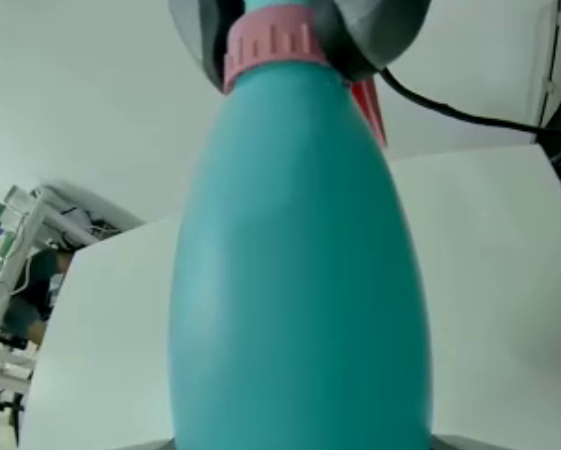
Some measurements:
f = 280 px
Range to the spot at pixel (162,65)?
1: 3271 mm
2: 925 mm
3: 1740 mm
2
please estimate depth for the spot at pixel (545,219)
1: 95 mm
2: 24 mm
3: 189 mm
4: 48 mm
3
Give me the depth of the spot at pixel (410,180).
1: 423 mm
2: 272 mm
2
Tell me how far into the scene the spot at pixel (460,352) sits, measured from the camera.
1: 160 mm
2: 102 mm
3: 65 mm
1
